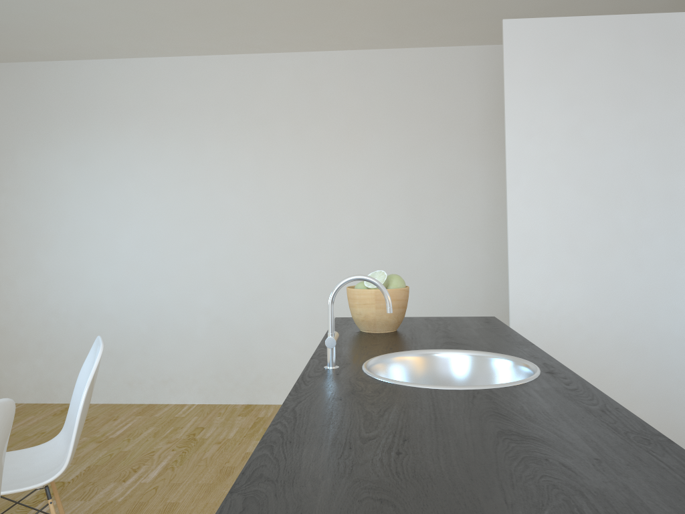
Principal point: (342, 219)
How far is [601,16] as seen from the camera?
10.2 ft

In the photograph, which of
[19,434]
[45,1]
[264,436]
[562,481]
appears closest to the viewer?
[562,481]

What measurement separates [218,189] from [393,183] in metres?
1.35

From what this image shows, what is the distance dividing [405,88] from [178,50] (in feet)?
5.76

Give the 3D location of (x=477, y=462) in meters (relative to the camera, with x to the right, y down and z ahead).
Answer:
(0.18, 0.32, 0.78)

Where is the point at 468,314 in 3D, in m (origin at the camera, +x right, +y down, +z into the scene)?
(0.94, 0.71, 4.43)

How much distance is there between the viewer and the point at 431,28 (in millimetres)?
4111

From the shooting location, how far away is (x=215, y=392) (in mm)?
4542

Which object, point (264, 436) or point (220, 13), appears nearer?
point (264, 436)

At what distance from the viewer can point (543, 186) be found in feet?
10.1

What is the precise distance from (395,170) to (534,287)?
170 centimetres

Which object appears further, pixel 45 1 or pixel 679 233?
pixel 45 1

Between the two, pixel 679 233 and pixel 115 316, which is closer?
pixel 679 233

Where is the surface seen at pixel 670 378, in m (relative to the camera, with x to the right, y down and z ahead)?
(1.67, 0.81, 3.02)

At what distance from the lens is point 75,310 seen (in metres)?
4.64

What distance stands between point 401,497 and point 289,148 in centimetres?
401

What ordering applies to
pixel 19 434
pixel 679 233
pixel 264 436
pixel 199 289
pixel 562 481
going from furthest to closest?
1. pixel 199 289
2. pixel 19 434
3. pixel 679 233
4. pixel 264 436
5. pixel 562 481

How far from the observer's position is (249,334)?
4.54 m

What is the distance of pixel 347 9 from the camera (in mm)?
3741

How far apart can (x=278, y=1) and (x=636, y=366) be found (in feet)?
9.42

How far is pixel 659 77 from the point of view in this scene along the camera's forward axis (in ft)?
10.1

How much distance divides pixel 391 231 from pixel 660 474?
148 inches

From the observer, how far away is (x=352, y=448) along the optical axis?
2.77ft
